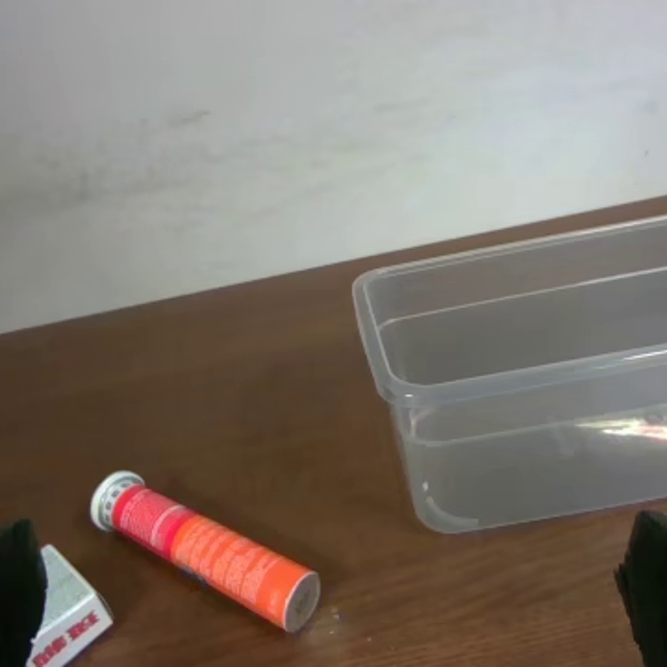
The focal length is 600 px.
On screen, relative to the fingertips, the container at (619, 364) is higher.
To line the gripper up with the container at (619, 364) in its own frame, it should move 11.5cm right and 4.7cm down.
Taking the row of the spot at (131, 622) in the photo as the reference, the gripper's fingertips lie above it.
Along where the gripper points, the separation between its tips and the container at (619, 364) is 14.6cm.
